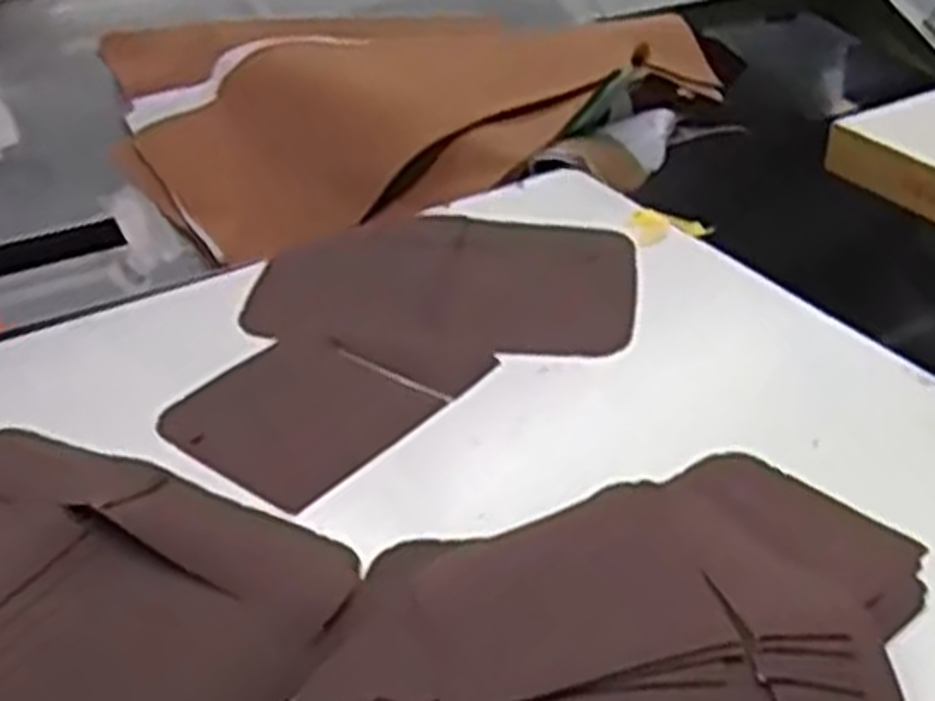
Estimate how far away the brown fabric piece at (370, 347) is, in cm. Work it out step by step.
Opposite edges: (180, 450), (615, 232)
True span ≈ 24.0 cm
Span in the image = √((615 − 180)² + (450 − 232)²) = 487 px
Focal length ≈ 1160 px
Distance = focal length × true span ÷ span in the image = 1160 × 24.0 ÷ 487 = 57.2 cm
